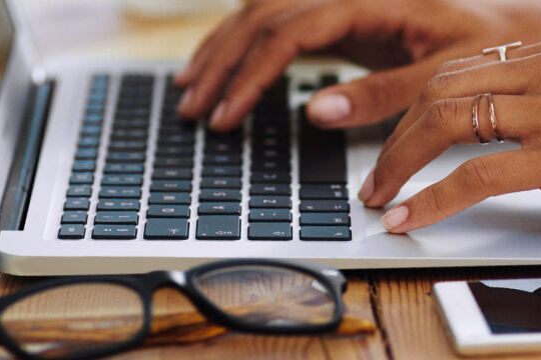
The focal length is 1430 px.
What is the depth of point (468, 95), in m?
0.534
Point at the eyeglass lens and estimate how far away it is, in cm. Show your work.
Pixel: (267, 296)
Edges: (191, 284), (335, 308)
Apparent size = sqrt((335 - 191)^2 + (308 - 284)^2) = 146 px
Actual size ≈ 4.4 cm
Distance = focal length * actual size / apparent size = 1430 * 4.4 / 146 = 43.1 cm
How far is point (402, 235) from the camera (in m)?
0.502
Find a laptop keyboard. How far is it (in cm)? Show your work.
Pixel: (201, 170)
Edges: (73, 164), (346, 183)
Apparent size = sqrt((346 - 73)^2 + (183 - 164)^2) = 274 px
Actual size ≈ 10.6 cm
Distance = focal length * actual size / apparent size = 1430 * 10.6 / 274 = 55.3 cm
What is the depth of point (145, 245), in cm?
48.2
